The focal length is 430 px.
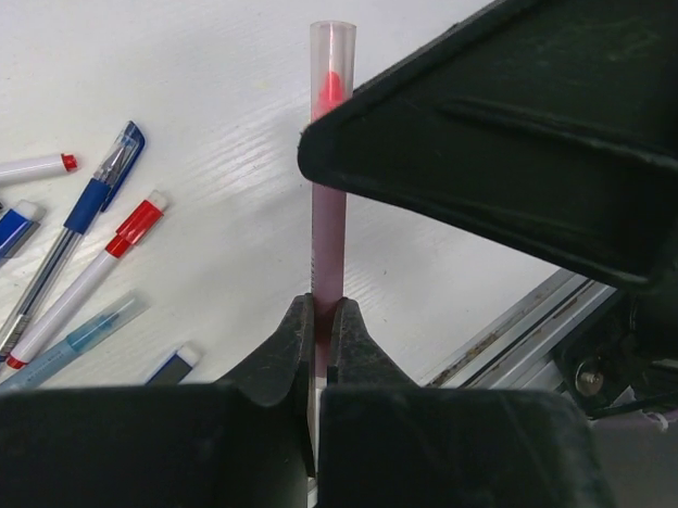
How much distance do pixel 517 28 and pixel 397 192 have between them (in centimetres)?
3.9

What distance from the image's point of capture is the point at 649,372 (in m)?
0.367

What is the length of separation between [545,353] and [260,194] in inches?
10.09

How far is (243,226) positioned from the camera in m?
0.254

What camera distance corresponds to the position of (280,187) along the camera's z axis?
26.2 centimetres

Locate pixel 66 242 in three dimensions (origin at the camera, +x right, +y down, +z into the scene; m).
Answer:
(-0.139, -0.006, 0.218)

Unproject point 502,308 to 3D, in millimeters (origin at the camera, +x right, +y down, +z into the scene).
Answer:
(124, 42, 319)

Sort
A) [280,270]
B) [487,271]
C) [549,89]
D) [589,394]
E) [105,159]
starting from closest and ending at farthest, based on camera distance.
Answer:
1. [549,89]
2. [105,159]
3. [280,270]
4. [487,271]
5. [589,394]

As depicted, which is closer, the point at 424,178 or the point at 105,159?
the point at 424,178

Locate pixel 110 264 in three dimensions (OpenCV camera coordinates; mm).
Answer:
(-120, 5, 224)

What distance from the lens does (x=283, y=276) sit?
0.858 feet

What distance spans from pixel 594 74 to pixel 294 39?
227mm

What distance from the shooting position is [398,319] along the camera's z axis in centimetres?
28.8

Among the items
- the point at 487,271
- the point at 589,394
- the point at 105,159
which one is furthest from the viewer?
the point at 589,394

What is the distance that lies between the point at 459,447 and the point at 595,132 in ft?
0.250

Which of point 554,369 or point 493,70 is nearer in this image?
point 493,70

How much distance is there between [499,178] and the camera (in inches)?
3.56

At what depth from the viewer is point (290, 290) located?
0.862 feet

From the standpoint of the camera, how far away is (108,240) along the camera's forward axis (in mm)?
229

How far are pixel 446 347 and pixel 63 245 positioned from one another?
0.243 meters

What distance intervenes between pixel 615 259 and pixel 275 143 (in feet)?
0.699

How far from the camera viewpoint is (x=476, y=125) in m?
0.088

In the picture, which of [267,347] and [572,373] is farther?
[572,373]
